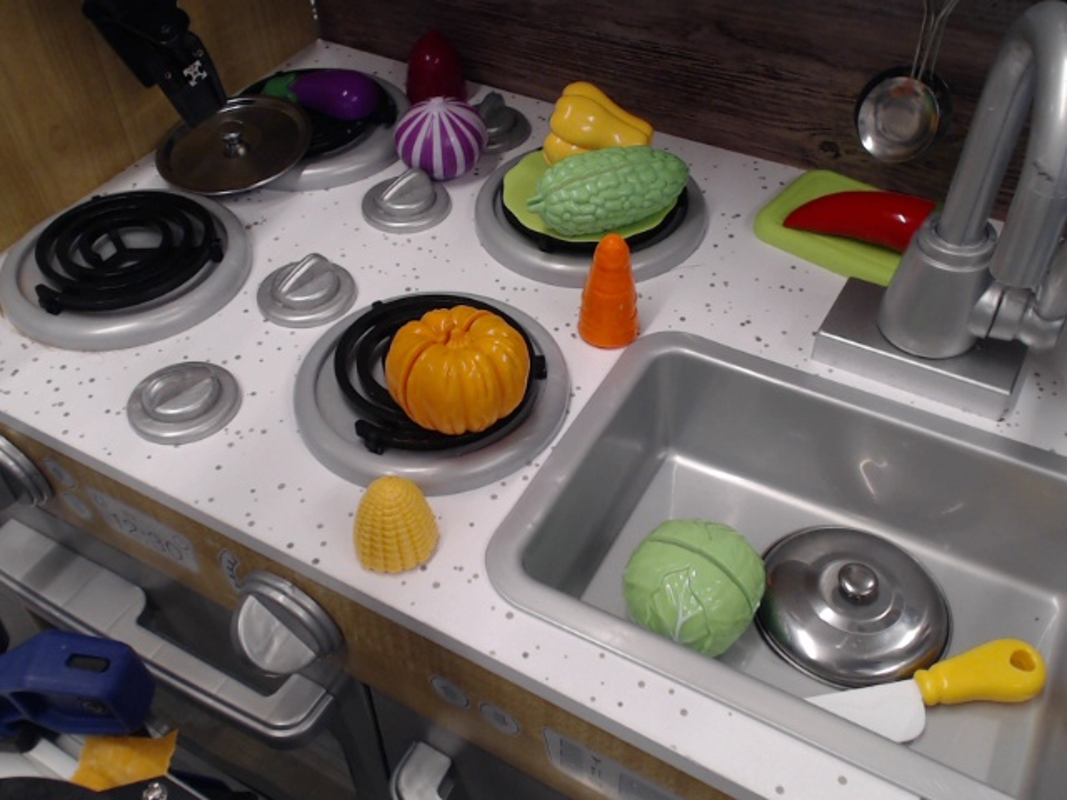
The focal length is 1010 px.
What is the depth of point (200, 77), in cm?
51.8
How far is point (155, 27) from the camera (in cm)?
50.3
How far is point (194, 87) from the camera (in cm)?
54.0
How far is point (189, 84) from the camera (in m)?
0.526
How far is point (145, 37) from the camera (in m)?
0.529
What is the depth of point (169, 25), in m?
0.501
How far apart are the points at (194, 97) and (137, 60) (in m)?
0.059
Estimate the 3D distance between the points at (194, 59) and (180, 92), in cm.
2.2
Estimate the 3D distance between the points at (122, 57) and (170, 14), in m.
0.077
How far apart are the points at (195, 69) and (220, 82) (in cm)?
3.0
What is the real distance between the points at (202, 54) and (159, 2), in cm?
3.1
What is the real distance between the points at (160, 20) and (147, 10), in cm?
1.3
